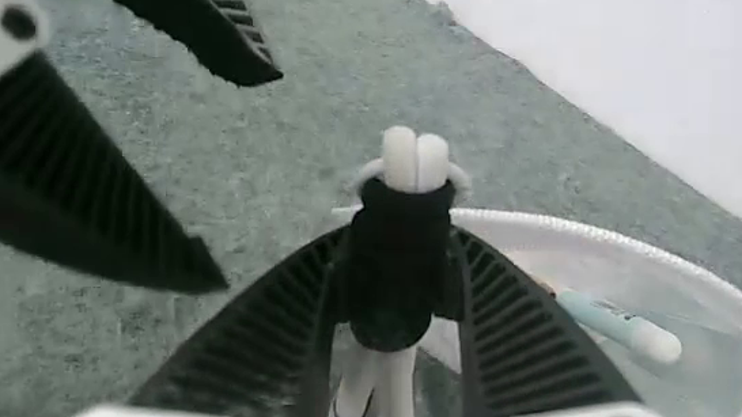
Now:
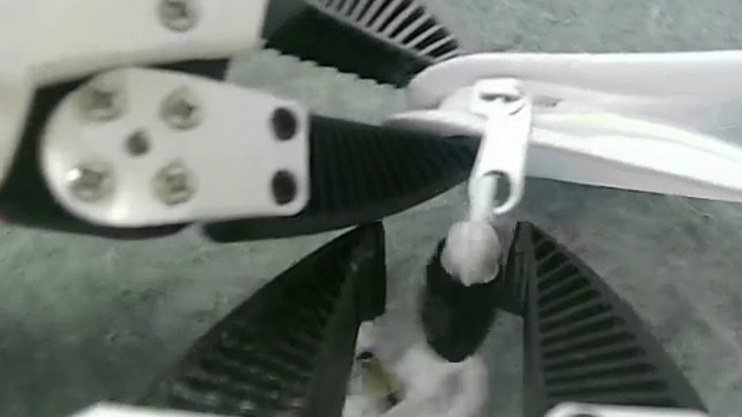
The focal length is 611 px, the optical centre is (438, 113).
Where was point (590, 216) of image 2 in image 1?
hidden
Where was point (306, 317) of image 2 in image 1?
on the gripper
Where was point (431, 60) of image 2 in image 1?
moved
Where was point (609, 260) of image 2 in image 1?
hidden
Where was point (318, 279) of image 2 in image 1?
on the gripper
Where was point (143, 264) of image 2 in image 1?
[54, 403]
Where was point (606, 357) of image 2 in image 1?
on the gripper
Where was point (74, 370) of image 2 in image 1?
out of view
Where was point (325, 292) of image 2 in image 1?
on the gripper
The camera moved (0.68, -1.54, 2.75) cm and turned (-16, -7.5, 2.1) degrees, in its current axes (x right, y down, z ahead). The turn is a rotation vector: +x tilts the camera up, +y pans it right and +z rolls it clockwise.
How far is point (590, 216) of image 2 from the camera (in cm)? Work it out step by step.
Same point in image 1: hidden, so can't triangulate
Estimated depth ~ 28.4 cm
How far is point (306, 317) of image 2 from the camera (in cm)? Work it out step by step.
Same point in image 1: it moves with the camera, so can't triangulate
Estimated depth ~ 9.7 cm
